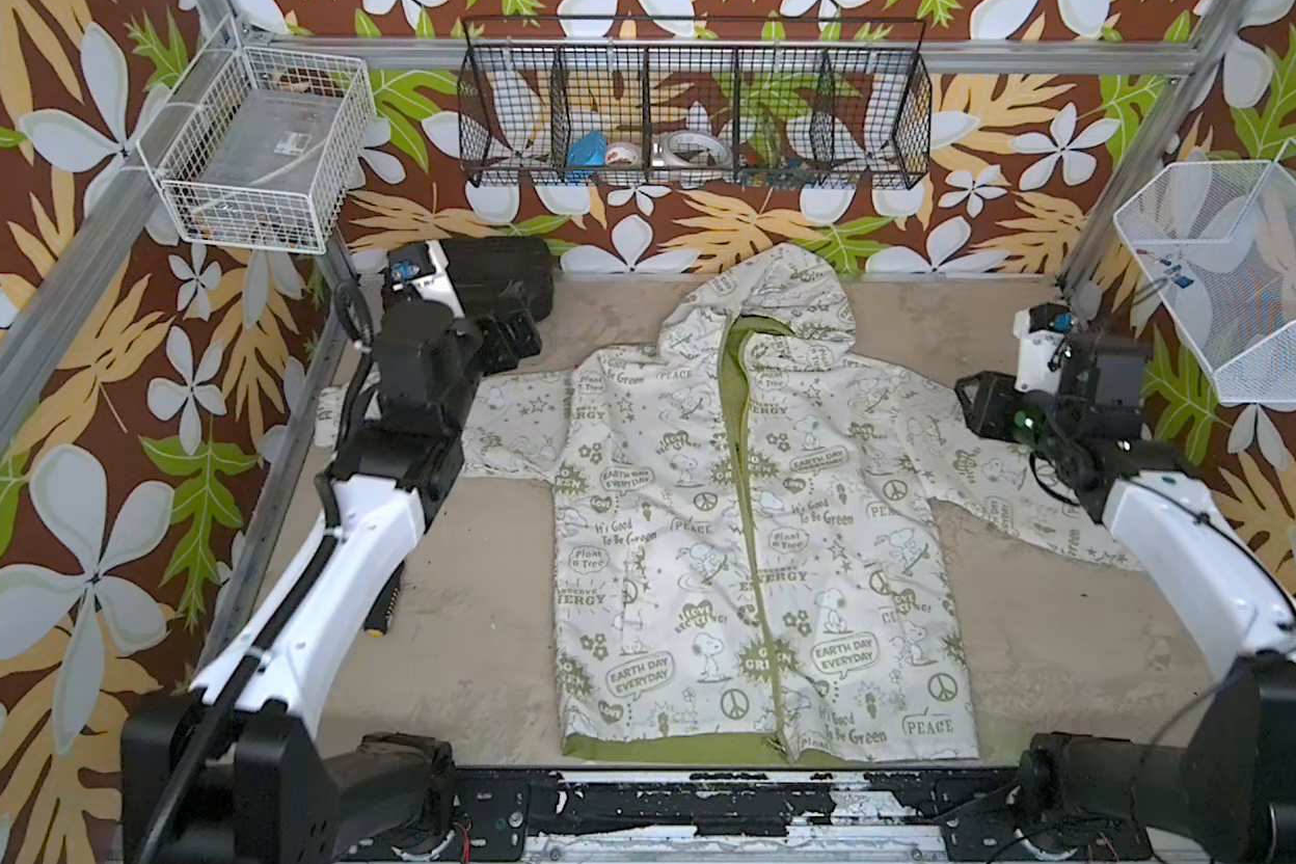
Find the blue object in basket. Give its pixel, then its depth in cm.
(592, 150), 94.4 cm
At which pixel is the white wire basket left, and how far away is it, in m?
(266, 150), 0.873 m
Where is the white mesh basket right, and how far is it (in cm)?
(1286, 289), 83.0 cm
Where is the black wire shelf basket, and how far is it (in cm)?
(585, 100), 97.7 cm
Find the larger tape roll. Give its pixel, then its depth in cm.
(711, 150), 99.3 cm
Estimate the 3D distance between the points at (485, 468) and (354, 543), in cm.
48.0
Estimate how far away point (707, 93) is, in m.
0.98
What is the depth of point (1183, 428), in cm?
101.0
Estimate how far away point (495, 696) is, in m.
0.83
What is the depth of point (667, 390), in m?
1.09
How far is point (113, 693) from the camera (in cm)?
74.3
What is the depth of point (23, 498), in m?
0.64
